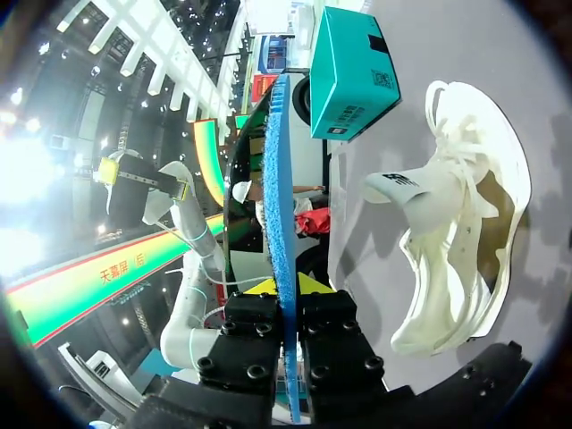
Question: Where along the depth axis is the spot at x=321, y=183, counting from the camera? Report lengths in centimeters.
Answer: Its depth is about 261 centimeters.

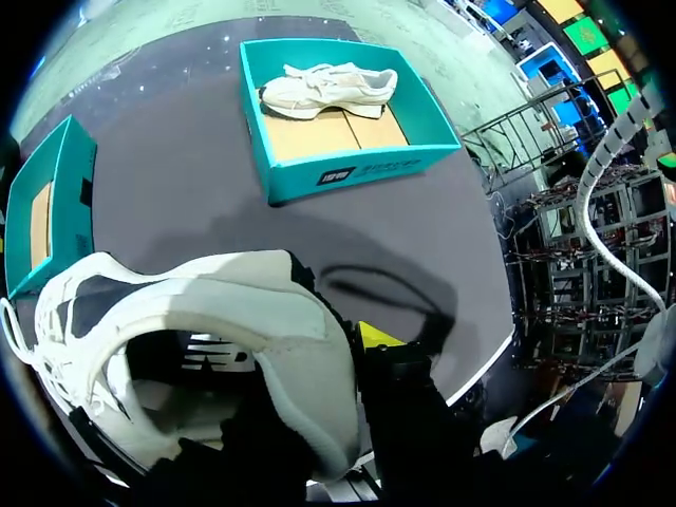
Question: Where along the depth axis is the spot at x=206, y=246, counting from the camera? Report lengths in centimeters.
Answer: Its depth is about 33 centimeters.

